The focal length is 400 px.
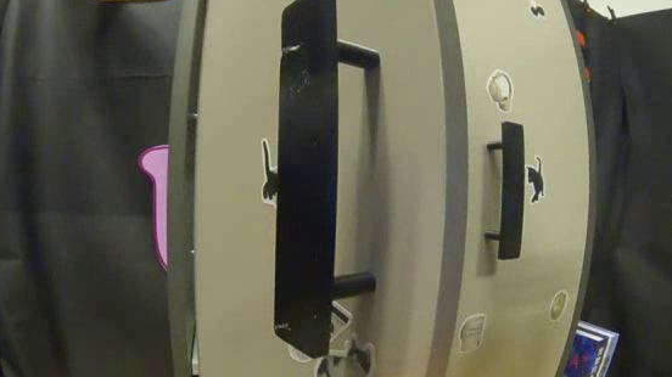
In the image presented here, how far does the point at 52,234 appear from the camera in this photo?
564 millimetres

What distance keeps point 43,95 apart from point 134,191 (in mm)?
278

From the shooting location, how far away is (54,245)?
566mm

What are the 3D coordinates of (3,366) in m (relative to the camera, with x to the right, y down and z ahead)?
(-0.620, 0.376, 0.456)

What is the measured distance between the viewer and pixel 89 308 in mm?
592

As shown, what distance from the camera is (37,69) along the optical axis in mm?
529

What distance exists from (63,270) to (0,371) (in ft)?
0.930

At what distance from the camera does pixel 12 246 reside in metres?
0.493

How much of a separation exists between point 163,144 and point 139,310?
1.163ft

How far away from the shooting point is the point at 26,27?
499mm

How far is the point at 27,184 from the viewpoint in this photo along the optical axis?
52.5cm

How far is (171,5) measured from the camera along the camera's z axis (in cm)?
60.7

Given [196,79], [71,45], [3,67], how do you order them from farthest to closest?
[71,45], [3,67], [196,79]

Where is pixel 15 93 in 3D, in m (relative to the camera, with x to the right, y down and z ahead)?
(-0.551, -0.212, 0.495)

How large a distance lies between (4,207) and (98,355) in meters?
0.381

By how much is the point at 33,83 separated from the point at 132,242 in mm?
395

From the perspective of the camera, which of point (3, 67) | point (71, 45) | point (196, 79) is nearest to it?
point (196, 79)

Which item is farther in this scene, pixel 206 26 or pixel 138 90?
pixel 138 90

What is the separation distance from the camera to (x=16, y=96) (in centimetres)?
49.8

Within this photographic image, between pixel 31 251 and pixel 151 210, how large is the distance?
0.248 m

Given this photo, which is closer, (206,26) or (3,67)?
(206,26)

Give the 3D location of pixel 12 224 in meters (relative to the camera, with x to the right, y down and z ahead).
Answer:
(-0.549, 0.058, 0.495)

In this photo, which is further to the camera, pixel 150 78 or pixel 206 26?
pixel 150 78
